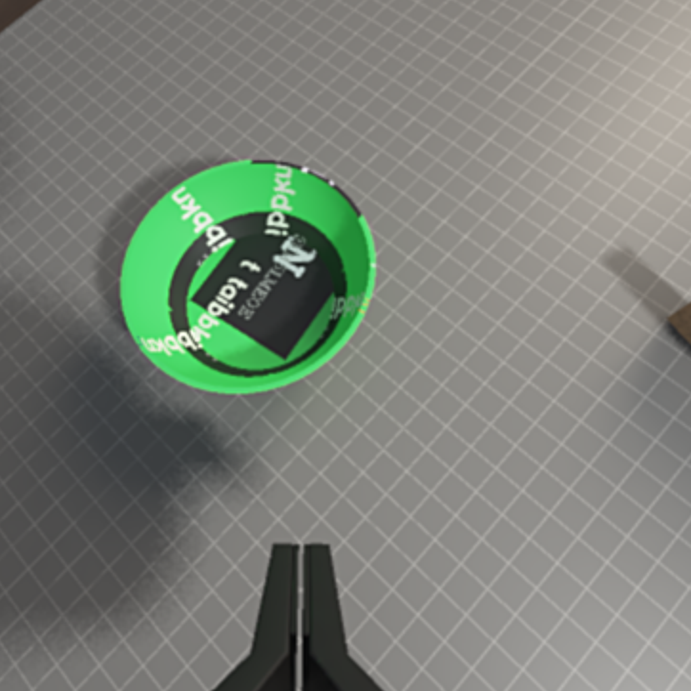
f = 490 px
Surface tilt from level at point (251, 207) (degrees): 58 deg
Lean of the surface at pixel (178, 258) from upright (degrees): 33 deg
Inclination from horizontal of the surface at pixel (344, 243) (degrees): 60 deg
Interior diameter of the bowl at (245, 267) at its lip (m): 0.081 m
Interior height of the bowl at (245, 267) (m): 0.023 m
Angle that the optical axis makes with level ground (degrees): 70 deg
